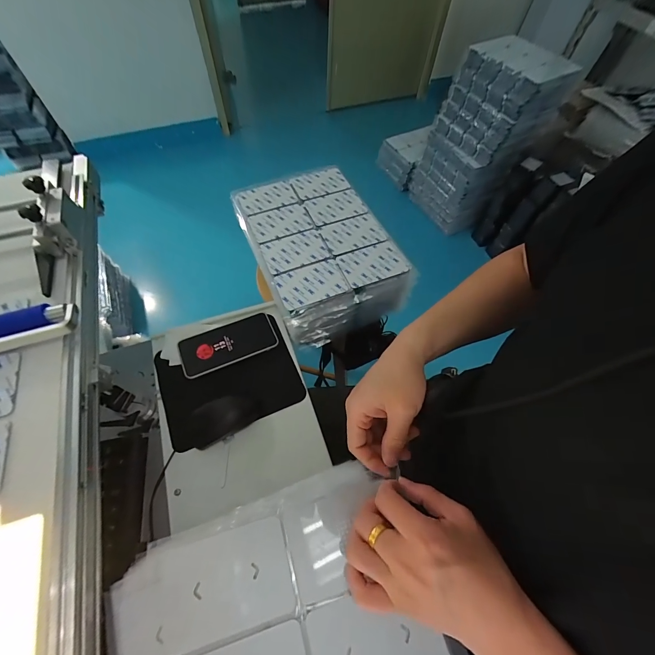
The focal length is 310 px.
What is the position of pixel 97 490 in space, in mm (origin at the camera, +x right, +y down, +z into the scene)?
(-242, 171, 323)

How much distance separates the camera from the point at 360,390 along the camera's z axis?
0.35m

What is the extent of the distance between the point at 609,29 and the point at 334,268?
1.97 meters

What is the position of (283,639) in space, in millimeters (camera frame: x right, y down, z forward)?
(-39, 274, 275)

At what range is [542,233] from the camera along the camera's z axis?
365mm

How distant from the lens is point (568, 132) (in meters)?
1.30

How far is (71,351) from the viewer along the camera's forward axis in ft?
1.23

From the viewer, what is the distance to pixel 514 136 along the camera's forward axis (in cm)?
116.6

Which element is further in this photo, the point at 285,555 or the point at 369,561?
the point at 285,555

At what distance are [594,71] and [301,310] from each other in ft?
6.84

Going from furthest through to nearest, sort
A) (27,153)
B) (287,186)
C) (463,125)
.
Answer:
(27,153), (463,125), (287,186)

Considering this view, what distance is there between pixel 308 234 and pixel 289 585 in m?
0.53

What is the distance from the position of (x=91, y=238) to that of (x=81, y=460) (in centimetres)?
34.1

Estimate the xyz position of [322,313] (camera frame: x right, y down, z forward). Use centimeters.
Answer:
(-0.9, -2.5, 54.8)

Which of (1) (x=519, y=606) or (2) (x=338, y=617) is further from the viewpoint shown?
(2) (x=338, y=617)

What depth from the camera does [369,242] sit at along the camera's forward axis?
59.9cm

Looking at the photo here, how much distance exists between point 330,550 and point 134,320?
1.41 m

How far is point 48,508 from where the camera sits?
0.29 metres

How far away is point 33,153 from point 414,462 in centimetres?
282.2

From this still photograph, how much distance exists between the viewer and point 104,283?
1.23m

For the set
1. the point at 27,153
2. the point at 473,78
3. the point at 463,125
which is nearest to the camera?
the point at 473,78

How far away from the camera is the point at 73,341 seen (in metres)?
0.38

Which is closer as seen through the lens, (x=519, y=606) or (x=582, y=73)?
(x=519, y=606)
